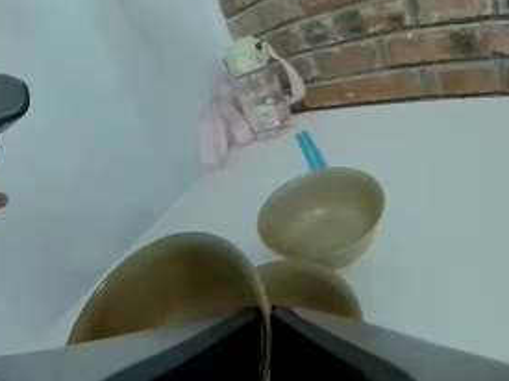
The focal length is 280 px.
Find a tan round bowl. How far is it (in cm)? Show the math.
Position in the image: (322, 219)
Opposite edges: (268, 200), (376, 226)
Span in the image = sqrt((376 - 268)^2 + (226 - 200)^2) = 111 px
Physical span: about 10.8 cm
Distance from the camera = focal length * physical span / span in the image = 280 * 10.8 / 111 = 27.2 cm
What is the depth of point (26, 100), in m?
0.143
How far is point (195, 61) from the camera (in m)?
0.520
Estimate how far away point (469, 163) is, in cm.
28.2
